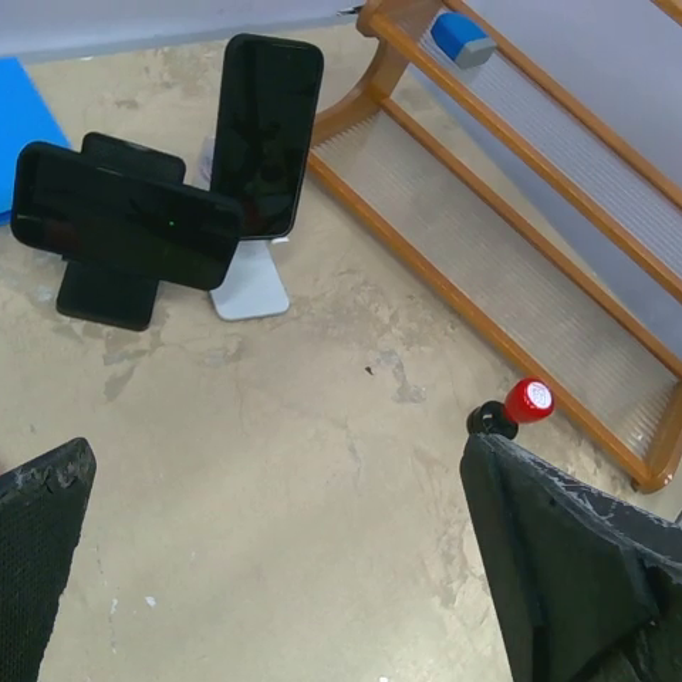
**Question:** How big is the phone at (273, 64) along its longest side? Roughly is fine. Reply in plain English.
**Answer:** I'd say 15cm.

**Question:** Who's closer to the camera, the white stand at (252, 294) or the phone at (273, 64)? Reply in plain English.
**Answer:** Going with the phone.

